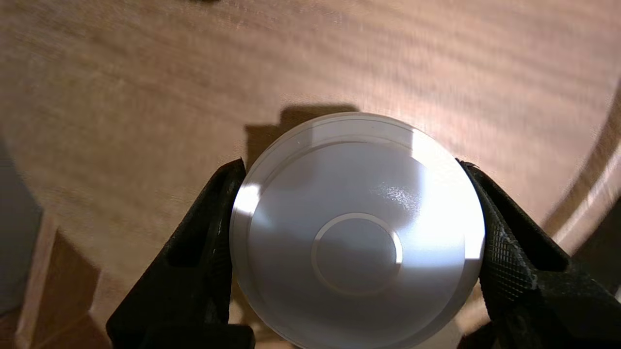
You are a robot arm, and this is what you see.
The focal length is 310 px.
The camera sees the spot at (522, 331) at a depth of 7 centimetres.
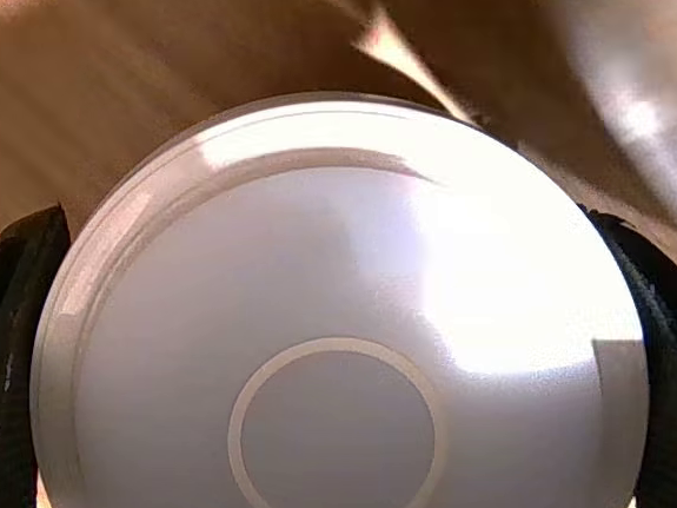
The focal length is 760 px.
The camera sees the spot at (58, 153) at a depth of 16 centimetres.
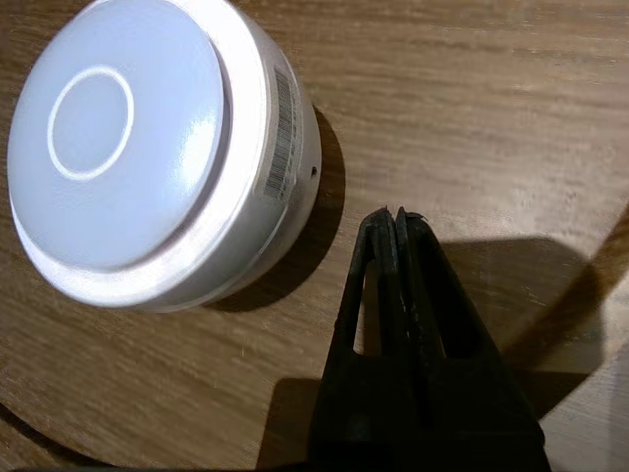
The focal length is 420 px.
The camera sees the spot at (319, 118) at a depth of 14 centimetres.
